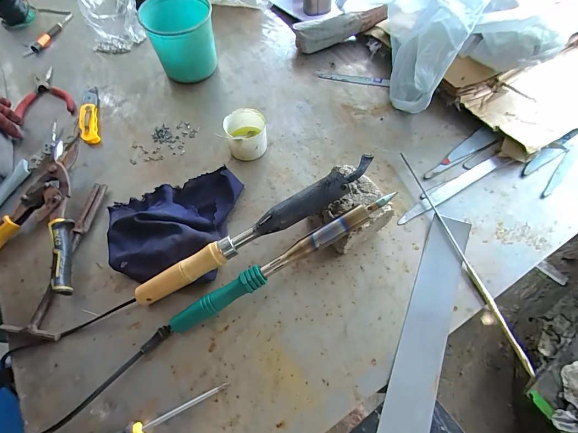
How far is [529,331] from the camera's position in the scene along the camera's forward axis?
103.1 centimetres

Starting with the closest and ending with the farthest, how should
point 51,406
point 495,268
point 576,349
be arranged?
point 51,406 → point 495,268 → point 576,349

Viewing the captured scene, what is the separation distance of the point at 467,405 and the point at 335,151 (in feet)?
3.200

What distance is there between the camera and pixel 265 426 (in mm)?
339

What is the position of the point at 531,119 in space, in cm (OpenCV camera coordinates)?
(40.3, -16.1, 53.4)

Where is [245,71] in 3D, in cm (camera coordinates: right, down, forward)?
(-8.7, -28.8, 62.7)

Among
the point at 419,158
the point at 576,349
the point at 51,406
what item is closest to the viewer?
the point at 51,406

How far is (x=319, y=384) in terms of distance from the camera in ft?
1.173

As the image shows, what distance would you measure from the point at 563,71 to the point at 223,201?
0.699 meters

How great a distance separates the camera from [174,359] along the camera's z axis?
37.1cm

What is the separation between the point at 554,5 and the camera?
736mm

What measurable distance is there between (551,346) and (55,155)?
1.360 metres

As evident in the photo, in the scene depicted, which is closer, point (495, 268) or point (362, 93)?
point (495, 268)

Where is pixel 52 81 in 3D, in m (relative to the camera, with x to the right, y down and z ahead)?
(-0.456, -0.260, 0.598)

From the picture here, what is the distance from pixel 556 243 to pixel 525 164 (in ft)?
0.448

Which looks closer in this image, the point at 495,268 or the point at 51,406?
the point at 51,406

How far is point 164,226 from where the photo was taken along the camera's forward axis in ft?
1.373

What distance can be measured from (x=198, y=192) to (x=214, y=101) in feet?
0.711

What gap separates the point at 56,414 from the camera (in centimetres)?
34.0

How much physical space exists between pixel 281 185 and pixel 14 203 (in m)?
0.428

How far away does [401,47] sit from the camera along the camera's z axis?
0.576 m

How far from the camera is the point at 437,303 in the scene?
0.401m

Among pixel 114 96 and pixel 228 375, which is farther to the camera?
pixel 114 96
